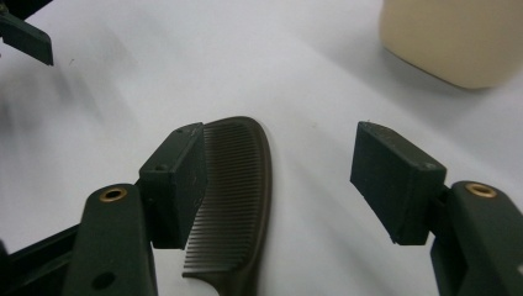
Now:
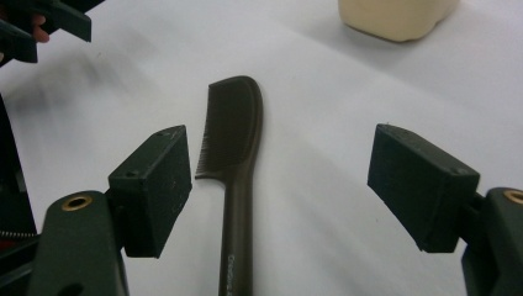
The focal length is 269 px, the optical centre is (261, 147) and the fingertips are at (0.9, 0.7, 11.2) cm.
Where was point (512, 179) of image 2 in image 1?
out of view
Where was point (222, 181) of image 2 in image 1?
[216, 289]
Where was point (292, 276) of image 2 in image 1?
out of view
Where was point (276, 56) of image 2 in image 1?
[291, 88]
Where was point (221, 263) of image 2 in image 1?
out of view
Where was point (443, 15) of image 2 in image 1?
out of view
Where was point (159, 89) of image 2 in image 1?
[141, 122]
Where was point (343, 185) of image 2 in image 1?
out of view
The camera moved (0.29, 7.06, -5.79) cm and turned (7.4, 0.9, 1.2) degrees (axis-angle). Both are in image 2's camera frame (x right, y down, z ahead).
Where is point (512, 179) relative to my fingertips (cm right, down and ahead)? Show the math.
Match in image 1: out of view, so can't triangulate
Depth by eye ≈ 14.9 cm
Right of the camera ≈ 14.1 cm
Down from the camera ≈ 1.8 cm
Offset = (right, down, depth) − fingertips = (14.1, 1.8, 14.9) − (0.9, 0.7, 11.2) = (13.2, 1.1, 3.7) cm
Would closing now pinch that exact spot? no
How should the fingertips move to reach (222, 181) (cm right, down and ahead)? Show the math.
Match in image 1: (216, 289)
Lens distortion: small
Without the rotation = (216, 289) rotated by (-7.4, -0.9, -1.2) degrees = (211, 339)
Shift in y = 339 − 181 = 158 px
Pixels from centre = 339 − 147 = 192 px
Depth = (focal length × move down − pixels from centre × move ahead) ÷ shift = (269 × 7.06 − 192 × (-5.79)) ÷ 158 = (1899.14 − (-1111.68)) ÷ 158 = 3010.82 ÷ 158 = 19.1 cm
Right of the camera = (x − centre x) × depth ÷ focal length = (222 − 261) × 19.1 ÷ 269 = -2.8 cm
Down from the camera = (y − centre y) × depth ÷ focal length = (181 − 147) × 19.1 ÷ 269 = 2.4 cm
Offset = (right, down, depth) − fingertips = (-2.8, 2.4, 19.1) − (0.9, 0.7, 11.2) = (-3.7, 1.7, 7.9) cm
Would closing now pinch that exact spot? no
